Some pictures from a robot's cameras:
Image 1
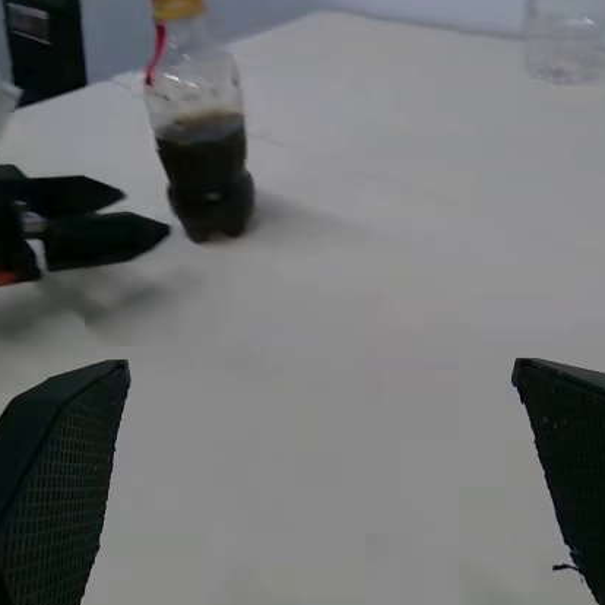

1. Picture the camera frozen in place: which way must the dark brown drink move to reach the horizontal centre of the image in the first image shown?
Right.
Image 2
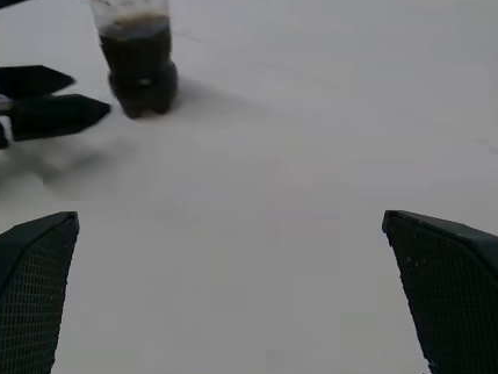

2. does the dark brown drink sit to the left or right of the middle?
Left.
